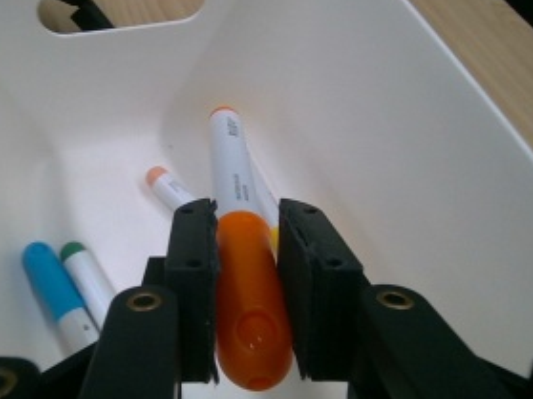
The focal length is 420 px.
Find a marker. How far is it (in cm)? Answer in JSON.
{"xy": [46, 275], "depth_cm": 21.6}
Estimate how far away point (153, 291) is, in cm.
7.4
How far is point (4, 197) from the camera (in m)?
0.225
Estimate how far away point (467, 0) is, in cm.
42.0
